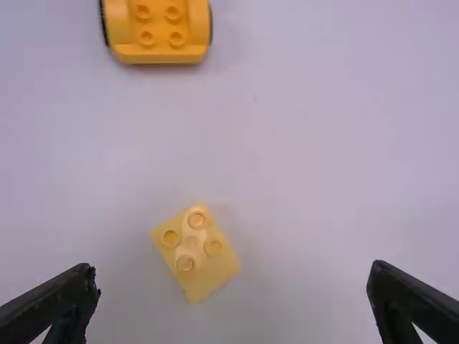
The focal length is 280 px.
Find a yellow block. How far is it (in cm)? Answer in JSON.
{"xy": [195, 251], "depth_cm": 14.2}
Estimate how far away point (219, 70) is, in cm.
18.4
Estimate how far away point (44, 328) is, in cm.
7.1
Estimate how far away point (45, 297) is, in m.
0.071
